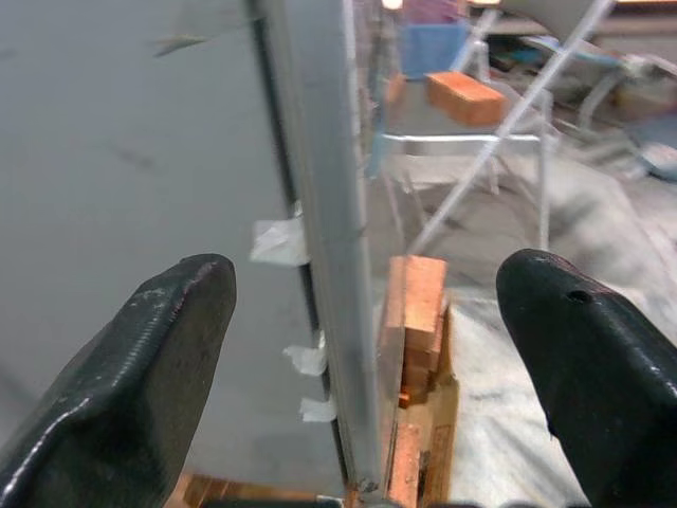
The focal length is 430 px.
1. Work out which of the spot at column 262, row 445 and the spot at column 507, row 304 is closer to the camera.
the spot at column 507, row 304
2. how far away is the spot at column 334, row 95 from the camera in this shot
21.0cm
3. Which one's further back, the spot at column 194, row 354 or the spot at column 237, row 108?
the spot at column 237, row 108
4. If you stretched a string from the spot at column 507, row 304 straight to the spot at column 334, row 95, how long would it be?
14.8cm
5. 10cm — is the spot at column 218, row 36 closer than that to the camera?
no
